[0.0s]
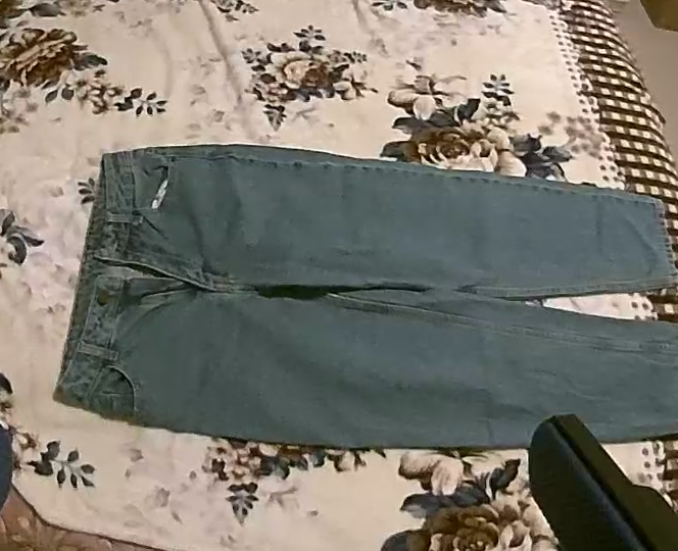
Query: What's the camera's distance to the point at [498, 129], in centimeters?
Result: 89.4 cm.
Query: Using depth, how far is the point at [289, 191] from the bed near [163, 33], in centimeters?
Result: 38.0 cm.
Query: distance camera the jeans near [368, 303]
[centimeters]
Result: 74.9 cm.
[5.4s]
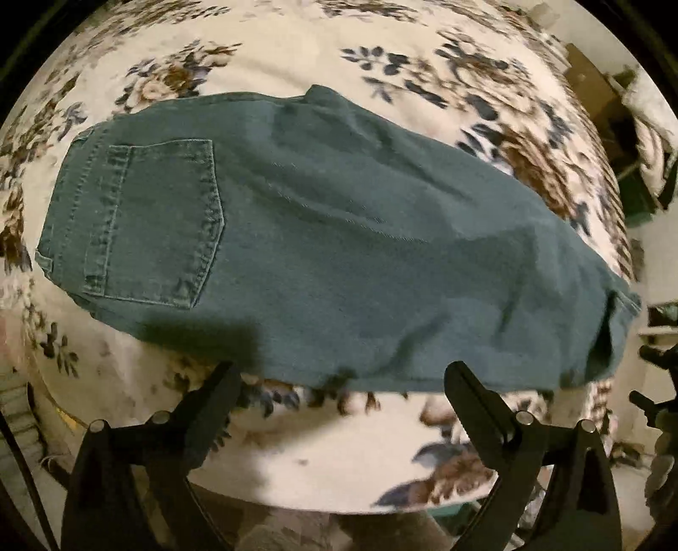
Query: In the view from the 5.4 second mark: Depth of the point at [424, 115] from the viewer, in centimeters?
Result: 19.6 cm.
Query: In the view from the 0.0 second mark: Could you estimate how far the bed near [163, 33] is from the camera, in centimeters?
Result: 93.9 cm.
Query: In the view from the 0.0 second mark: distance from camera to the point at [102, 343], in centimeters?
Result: 70.0 cm.
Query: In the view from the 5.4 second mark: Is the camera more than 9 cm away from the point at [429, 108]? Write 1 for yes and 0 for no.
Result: 1
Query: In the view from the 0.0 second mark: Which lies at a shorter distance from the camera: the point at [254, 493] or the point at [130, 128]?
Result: The point at [254, 493].
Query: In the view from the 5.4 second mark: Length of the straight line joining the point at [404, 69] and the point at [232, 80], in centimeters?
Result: 17.5 cm.
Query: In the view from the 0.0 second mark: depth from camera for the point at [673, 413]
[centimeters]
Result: 72.1 cm.
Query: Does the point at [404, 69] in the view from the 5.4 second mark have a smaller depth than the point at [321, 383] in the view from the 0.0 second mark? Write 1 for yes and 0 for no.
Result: 1
